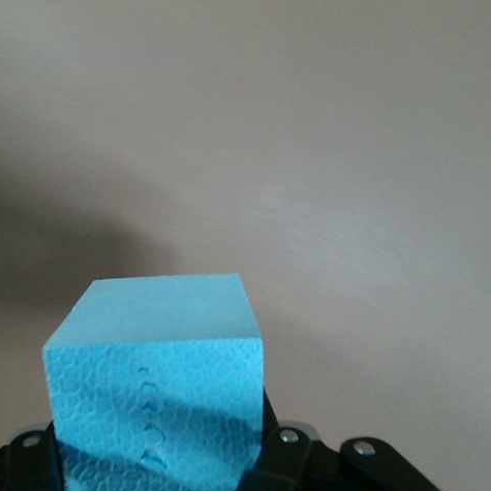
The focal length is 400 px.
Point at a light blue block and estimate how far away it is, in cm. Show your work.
Pixel: (154, 361)
Edges: (49, 390), (261, 383)
Apparent size = √((261 − 49)² + (390 − 383)²) = 212 px
True size ≈ 5.8 cm
Distance = focal length × true size ÷ apparent size = 400 × 5.8 ÷ 212 = 10.9 cm
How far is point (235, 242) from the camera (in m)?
0.27
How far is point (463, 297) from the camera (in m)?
0.28
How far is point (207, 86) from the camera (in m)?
0.25
